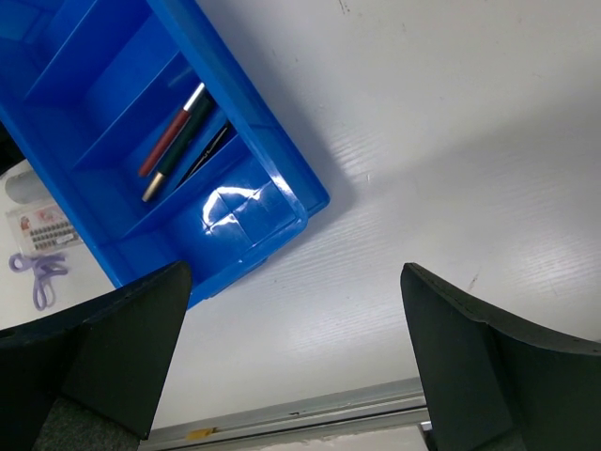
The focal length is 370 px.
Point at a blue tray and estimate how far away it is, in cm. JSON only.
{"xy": [97, 74], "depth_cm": 37.9}
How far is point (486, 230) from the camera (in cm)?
30.6
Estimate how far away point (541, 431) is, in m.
0.060
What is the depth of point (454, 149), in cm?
30.1
